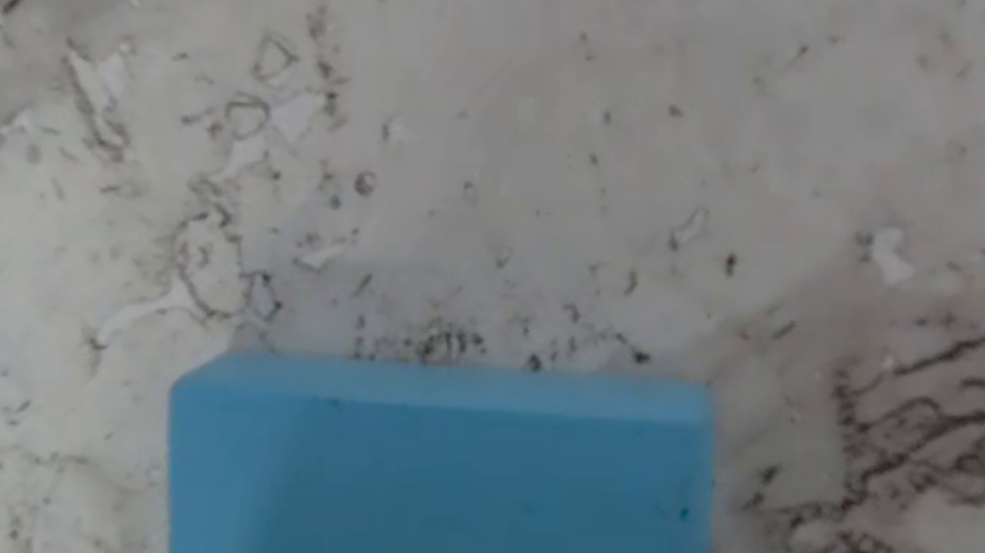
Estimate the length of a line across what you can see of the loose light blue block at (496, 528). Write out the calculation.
Physical size ≈ 5.5 cm
Opposite edges: (169, 507), (712, 542)
Size in the image = √((712 − 169)² + (542 − 507)²) = 544 px
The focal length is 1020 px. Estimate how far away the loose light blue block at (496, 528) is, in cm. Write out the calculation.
Distance from the camera = focal length × physical size / size in the image = 1020 × 5.5 / 544 = 10.3 cm
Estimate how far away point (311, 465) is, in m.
0.102
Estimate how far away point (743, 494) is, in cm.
11.6
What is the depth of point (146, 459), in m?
0.123
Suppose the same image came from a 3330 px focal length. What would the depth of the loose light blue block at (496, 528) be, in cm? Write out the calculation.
Distance from the camera = focal length × physical size / size in the image = 3330 × 5.5 / 544 = 33.7 cm
